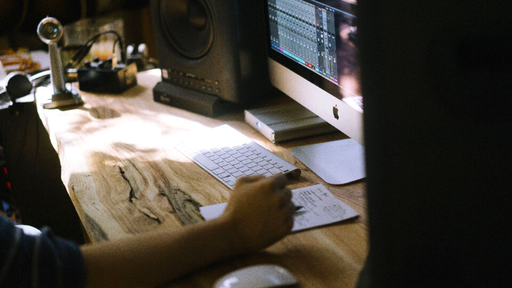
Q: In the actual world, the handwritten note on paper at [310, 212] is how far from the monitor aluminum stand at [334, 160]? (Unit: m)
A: 0.20 m
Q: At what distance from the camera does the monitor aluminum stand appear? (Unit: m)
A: 1.41 m
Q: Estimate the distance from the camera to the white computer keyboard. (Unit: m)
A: 1.44 m
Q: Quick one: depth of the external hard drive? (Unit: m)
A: 1.56 m
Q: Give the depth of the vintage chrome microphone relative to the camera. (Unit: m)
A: 1.82 m
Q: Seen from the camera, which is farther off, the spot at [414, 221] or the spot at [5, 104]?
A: the spot at [5, 104]
